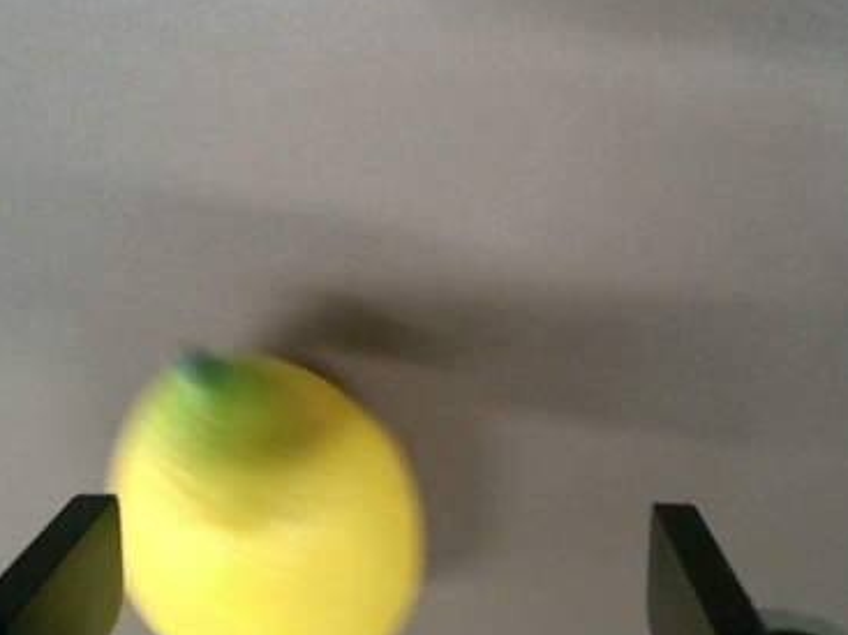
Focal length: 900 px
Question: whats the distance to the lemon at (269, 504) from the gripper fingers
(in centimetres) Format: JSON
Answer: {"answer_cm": 2.4}

